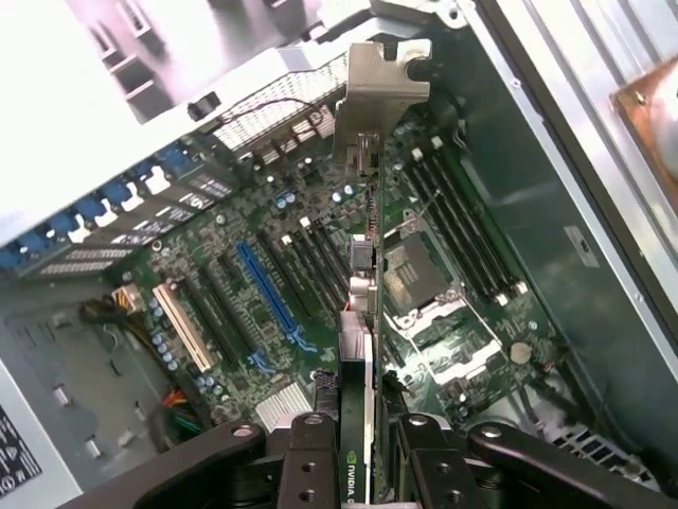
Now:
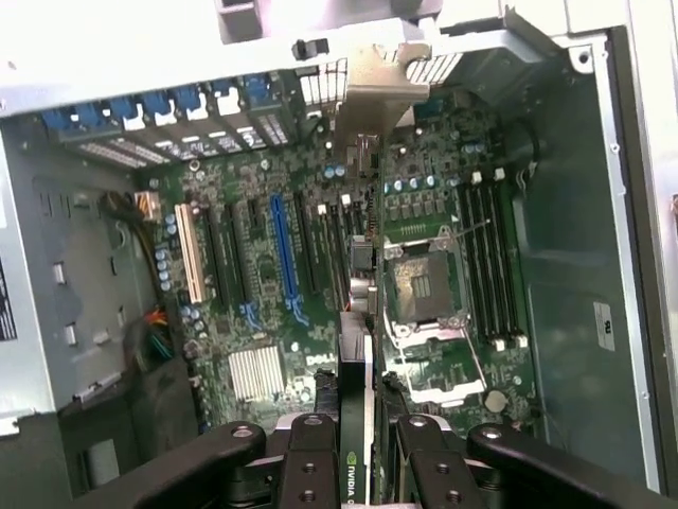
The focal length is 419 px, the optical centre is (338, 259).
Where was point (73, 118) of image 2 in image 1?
[22, 250]
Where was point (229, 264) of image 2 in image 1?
[223, 323]
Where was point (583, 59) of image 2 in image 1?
[453, 16]
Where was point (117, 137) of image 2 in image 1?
[70, 251]
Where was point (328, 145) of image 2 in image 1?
[270, 179]
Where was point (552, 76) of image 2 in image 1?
[438, 40]
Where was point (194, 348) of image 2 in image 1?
[221, 413]
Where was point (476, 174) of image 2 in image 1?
[415, 151]
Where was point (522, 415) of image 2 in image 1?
[551, 355]
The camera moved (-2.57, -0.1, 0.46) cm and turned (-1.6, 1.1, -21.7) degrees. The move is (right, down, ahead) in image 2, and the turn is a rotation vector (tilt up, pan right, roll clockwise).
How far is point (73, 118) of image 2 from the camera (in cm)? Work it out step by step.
Same point in image 1: (22, 250)
Lens distortion: small
Without the rotation = (22, 250) rotated by (1.6, -1.1, 21.7) degrees = (36, 118)
Disparity in x = 36 - 73 = -37 px
Pixels from centre = 36 - 338 = -302 px
Depth = (focal length · move right - pixels from centre · move ahead) / disparity = (419 · (-2.57) - (-302) · 0.46) / (-37) = (-1076.83 - (-138.92)) / (-37) = -937.91 / (-37) = 25.3 cm
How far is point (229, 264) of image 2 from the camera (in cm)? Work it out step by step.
Same point in image 1: (223, 323)
Lens distortion: small
Without the rotation = (223, 323) rotated by (1.6, -1.1, 21.7) degrees = (201, 263)
Disparity in x = 201 - 229 = -28 px
Pixels from centre = 201 - 338 = -137 px
Depth = (focal length · move right - pixels from centre · move ahead) / disparity = (419 · (-2.57) - (-137) · 0.46) / (-28) = (-1076.83 - (-63.02)) / (-28) = -1013.81 / (-28) = 36.2 cm
